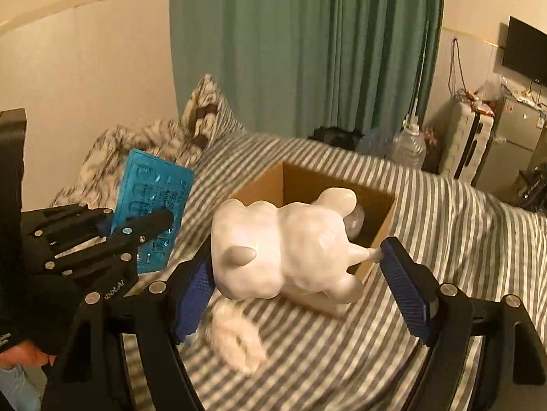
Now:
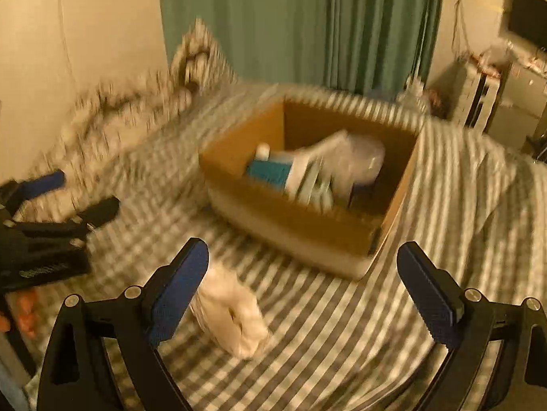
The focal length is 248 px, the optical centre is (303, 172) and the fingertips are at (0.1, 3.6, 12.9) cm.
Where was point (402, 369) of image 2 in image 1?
[369, 386]
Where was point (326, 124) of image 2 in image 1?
[319, 184]
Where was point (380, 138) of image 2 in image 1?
[362, 202]
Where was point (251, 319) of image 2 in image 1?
[253, 345]
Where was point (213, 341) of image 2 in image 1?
[222, 361]
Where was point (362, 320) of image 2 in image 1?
[340, 348]
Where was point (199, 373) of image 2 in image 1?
[210, 386]
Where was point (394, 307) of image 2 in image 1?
[367, 339]
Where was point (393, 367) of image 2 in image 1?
[362, 384]
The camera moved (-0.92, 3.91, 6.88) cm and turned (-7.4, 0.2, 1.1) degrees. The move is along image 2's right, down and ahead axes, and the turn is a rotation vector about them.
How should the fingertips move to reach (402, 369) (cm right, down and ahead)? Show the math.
In image 1: (369, 386)
Lens distortion: too large to triangulate
Estimated depth ≈ 16.4 cm
Right of the camera ≈ 9.3 cm
Down from the camera ≈ 18.5 cm
From the fingertips = (right, down, depth) - fingertips = (9.3, 18.5, 16.4) - (0.1, 3.6, 12.9) = (9.2, 14.9, 3.5) cm
Between the fingers? no
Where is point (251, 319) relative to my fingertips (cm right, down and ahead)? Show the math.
In image 1: (253, 345)
Lens distortion: too large to triangulate
Estimated depth ≈ 20.0 cm
Right of the camera ≈ -4.9 cm
Down from the camera ≈ 13.9 cm
From the fingertips = (right, down, depth) - fingertips = (-4.9, 13.9, 20.0) - (0.1, 3.6, 12.9) = (-5.0, 10.3, 7.1) cm
Between the fingers? no
